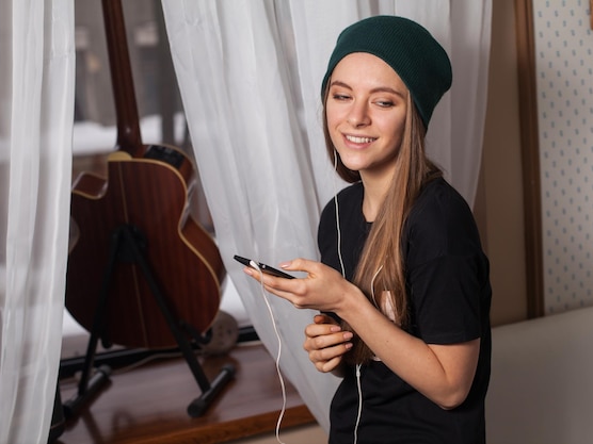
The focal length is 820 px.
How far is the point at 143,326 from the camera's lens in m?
2.05

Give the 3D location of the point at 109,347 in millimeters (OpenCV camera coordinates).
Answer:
(-480, 323, 2107)

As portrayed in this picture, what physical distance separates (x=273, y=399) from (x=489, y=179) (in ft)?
2.39

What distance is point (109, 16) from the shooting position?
6.25 ft

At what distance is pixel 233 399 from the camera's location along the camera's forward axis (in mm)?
1923

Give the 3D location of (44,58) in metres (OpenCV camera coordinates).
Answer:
(-0.44, -0.29, 1.44)

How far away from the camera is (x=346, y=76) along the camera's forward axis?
124cm

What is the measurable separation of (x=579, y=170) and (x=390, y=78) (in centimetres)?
97

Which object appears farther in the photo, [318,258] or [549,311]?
[549,311]

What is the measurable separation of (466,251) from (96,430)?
1079 mm

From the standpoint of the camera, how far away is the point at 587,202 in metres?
2.01

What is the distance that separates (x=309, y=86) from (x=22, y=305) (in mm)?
676

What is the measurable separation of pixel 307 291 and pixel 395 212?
18 centimetres

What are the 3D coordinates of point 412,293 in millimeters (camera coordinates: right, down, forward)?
(166, 103, 1180)

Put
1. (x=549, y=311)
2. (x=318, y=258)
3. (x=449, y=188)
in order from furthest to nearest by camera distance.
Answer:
1. (x=549, y=311)
2. (x=318, y=258)
3. (x=449, y=188)

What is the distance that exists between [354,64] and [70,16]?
535 mm

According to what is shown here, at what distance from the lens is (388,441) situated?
1.23 meters

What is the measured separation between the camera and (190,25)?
5.09 feet

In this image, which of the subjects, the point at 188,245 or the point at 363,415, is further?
the point at 188,245

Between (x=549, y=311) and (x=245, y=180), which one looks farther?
(x=549, y=311)

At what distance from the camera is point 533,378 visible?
74.4 inches

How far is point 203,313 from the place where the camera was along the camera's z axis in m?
2.00

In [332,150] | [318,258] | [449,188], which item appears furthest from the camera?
[318,258]
